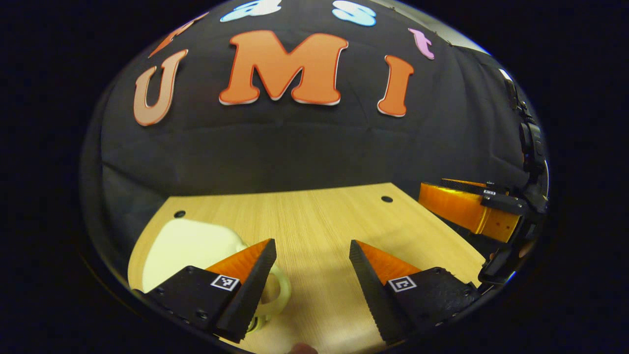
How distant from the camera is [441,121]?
0.35m
